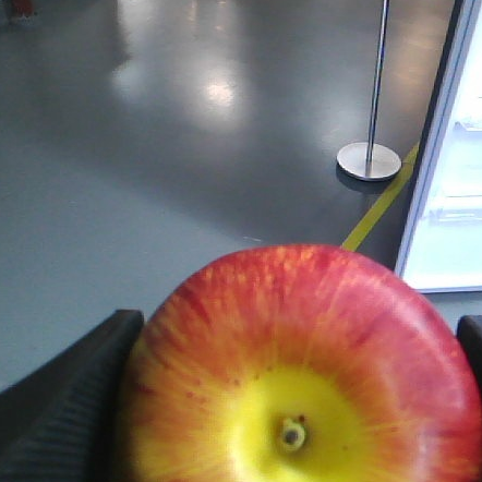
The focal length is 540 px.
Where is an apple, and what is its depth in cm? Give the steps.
Position in the image: (293, 373)
Opposite edges: (125, 370), (470, 370)
Size in the image = 470 − 125 = 345 px
Physical size ≈ 6.2 cm
Depth = focal length × physical size ÷ size in the image = 540 × 6.2 ÷ 345 = 9.7 cm
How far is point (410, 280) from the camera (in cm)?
161.1
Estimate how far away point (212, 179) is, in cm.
215.8
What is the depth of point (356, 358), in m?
0.09
